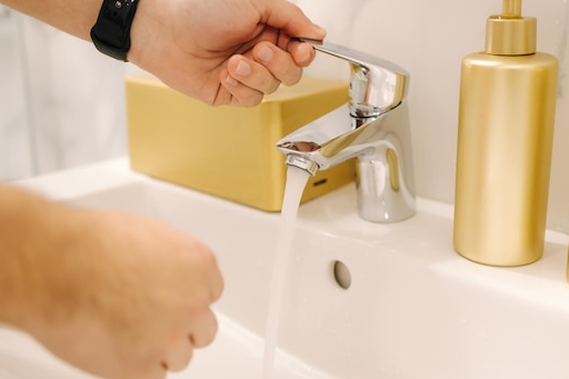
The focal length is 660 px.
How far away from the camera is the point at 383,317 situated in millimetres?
540

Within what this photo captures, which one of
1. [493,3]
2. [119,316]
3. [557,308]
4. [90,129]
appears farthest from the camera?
[90,129]

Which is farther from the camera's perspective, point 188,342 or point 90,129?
point 90,129

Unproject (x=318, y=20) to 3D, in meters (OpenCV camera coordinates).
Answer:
(0.03, -0.17, 0.67)

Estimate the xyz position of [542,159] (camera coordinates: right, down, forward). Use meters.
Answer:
(0.19, -0.02, 0.47)

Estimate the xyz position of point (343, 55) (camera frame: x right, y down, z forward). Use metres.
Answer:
(0.05, -0.10, 0.50)

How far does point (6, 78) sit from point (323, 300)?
84cm

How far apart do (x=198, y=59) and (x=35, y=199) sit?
1.08 ft

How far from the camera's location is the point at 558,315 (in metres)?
0.44

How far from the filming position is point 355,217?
61 cm

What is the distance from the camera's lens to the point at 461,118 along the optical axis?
0.48 meters

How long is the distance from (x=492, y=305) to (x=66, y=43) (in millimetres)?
831

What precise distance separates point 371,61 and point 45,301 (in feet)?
1.03

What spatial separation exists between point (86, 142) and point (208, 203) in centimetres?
47

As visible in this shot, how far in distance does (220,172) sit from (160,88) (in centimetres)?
12

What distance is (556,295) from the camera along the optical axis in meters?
0.45

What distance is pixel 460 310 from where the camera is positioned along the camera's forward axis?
491mm

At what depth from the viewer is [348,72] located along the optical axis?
0.67 metres

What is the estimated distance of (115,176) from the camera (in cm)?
76

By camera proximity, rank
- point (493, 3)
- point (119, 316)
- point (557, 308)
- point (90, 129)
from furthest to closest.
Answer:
1. point (90, 129)
2. point (493, 3)
3. point (557, 308)
4. point (119, 316)

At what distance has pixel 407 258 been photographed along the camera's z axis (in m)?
0.52

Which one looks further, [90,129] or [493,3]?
[90,129]

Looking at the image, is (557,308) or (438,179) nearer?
(557,308)
